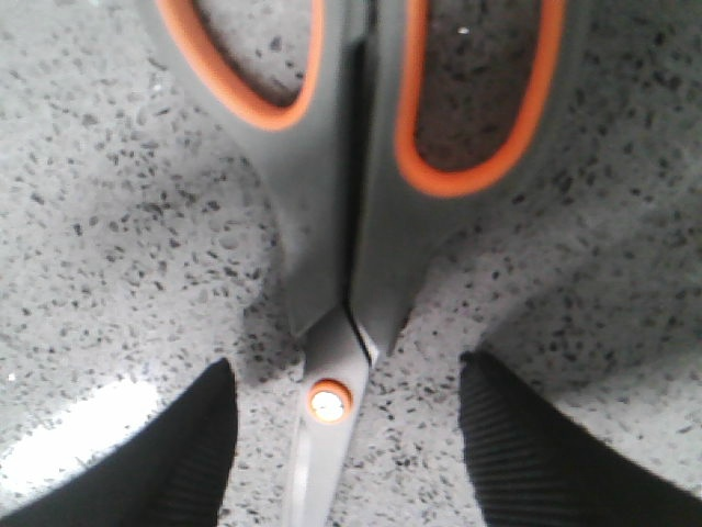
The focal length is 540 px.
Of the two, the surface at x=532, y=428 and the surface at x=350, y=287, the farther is the surface at x=350, y=287.
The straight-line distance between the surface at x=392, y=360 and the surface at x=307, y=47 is 0.07 meters.
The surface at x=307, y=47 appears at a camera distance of 0.09 meters.
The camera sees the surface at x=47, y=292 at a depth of 0.12 meters.
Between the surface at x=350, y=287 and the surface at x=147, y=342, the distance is 0.05 meters.
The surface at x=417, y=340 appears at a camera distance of 0.12 meters.
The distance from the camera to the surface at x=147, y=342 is 0.12 meters.
